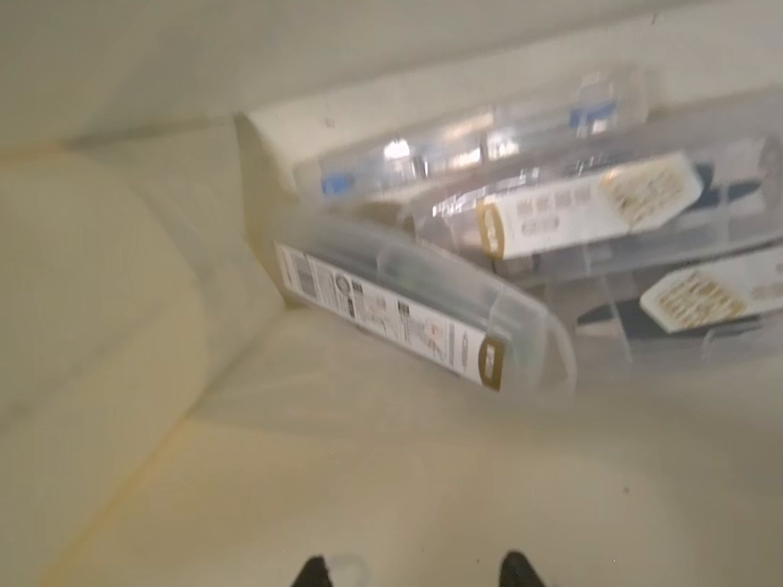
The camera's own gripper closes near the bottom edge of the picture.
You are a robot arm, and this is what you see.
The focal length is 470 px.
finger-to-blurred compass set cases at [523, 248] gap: 11 centimetres
